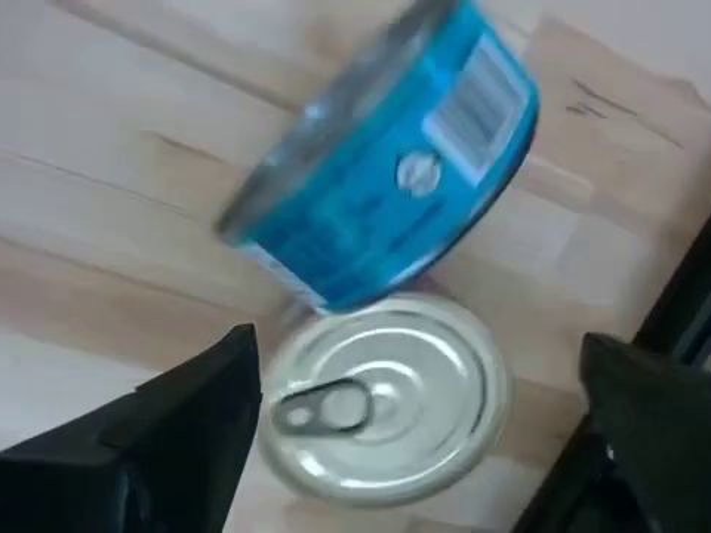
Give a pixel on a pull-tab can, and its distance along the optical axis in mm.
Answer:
(384, 399), 152 mm

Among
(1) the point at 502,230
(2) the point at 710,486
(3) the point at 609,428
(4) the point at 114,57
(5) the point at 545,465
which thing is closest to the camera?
(2) the point at 710,486

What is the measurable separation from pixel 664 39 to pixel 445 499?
210mm

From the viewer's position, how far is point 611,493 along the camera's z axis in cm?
20.4

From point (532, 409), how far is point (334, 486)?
0.334 feet

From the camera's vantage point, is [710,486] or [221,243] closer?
[710,486]

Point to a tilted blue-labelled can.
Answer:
(384, 156)

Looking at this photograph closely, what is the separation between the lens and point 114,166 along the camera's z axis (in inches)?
6.38

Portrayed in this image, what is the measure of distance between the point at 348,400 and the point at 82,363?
105mm

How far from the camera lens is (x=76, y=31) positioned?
14.8cm

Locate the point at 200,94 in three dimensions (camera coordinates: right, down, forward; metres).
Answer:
(-0.050, -0.055, 0.157)

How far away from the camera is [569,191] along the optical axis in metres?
0.179

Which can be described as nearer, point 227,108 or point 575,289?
point 227,108

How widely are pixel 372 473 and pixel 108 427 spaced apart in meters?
0.111

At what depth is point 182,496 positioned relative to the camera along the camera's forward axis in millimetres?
73

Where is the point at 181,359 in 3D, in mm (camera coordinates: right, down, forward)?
(-66, 35, 187)

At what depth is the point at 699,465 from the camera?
6.9cm

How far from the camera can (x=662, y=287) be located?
0.197 m

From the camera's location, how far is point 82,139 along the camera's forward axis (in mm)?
158
